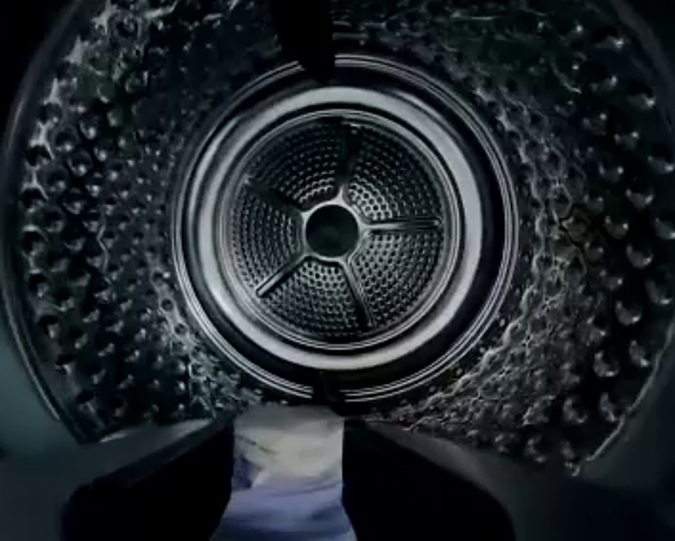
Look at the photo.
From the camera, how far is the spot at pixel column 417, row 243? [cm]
48.6cm

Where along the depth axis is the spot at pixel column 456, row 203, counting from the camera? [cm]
46.5cm

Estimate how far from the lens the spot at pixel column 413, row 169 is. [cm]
47.3cm

